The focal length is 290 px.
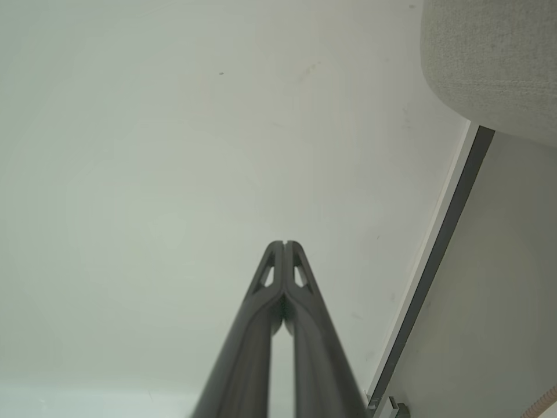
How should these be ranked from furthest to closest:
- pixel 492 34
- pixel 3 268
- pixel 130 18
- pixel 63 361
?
pixel 63 361 > pixel 3 268 > pixel 130 18 > pixel 492 34

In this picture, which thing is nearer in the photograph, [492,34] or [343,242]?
[492,34]

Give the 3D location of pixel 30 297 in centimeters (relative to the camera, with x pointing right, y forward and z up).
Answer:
(-67.2, 74.7, -23.8)

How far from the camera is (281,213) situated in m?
0.676

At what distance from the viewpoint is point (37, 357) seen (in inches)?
33.21

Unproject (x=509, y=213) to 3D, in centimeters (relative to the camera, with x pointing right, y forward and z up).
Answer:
(46.9, 55.1, -0.9)

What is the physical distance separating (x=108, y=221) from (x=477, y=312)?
0.878 meters

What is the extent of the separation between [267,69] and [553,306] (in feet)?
2.157

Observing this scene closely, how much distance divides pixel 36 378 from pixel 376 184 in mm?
1222

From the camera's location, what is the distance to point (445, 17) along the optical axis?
0.871 ft

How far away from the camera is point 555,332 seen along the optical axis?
42.6 cm

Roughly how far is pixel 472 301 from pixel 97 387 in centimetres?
117.0

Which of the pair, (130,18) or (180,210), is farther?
(180,210)

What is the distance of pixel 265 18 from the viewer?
518 millimetres

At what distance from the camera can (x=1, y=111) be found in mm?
562

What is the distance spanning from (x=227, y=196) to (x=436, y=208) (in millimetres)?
505

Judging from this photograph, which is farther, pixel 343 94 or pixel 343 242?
pixel 343 242

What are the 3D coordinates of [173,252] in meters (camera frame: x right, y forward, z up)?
(-0.264, 0.712, -0.109)

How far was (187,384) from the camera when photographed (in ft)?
3.031

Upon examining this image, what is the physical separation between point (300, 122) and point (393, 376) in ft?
2.982

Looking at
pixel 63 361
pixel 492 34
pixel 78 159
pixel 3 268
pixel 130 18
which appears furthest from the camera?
pixel 63 361

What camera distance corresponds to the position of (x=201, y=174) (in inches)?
24.89

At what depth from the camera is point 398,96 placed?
57.8cm
